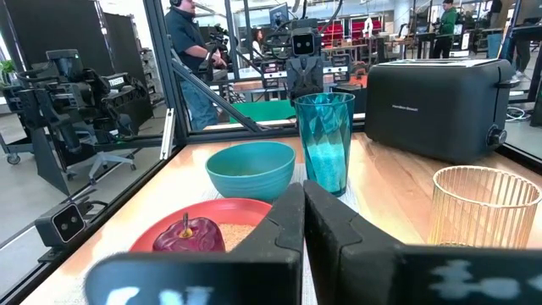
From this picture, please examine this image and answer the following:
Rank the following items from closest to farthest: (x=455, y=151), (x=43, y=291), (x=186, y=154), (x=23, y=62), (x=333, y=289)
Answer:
(x=333, y=289), (x=43, y=291), (x=455, y=151), (x=186, y=154), (x=23, y=62)

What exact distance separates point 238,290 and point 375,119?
651mm

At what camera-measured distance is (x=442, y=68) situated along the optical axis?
482mm

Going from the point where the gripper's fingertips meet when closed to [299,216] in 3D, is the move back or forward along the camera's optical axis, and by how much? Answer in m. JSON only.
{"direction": "back", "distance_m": 0.033}

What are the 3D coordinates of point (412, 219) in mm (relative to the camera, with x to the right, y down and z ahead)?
(195, 92, 376)

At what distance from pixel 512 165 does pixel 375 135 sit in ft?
0.827

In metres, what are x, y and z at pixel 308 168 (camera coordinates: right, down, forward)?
(0.062, 0.026, 0.448)

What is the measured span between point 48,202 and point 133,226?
2.976m

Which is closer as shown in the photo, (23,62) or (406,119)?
(406,119)

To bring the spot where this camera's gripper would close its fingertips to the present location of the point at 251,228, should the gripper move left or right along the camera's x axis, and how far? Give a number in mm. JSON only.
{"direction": "left", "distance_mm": 36}

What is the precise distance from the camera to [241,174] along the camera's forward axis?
52.6 cm

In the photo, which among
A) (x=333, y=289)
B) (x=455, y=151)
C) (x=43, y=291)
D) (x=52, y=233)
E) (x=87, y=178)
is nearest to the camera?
(x=333, y=289)

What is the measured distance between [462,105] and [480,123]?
0.160 ft

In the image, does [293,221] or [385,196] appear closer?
[293,221]

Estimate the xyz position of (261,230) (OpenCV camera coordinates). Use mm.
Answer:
(-2, 19, 68)

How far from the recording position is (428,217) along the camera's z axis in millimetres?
375

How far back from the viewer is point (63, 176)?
2891mm

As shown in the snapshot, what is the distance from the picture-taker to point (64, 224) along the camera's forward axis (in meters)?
0.389

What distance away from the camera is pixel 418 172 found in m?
0.503

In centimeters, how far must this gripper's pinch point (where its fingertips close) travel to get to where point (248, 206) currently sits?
29.7

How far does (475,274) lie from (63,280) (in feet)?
1.416

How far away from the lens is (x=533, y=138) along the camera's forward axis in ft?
9.035

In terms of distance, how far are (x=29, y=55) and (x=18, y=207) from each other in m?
1.497

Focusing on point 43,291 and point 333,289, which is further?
point 43,291

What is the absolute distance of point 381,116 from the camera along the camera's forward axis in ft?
2.014

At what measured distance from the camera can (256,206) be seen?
0.392 meters

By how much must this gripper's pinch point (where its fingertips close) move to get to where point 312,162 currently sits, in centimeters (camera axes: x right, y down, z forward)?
(5.5, -0.3, 32.4)
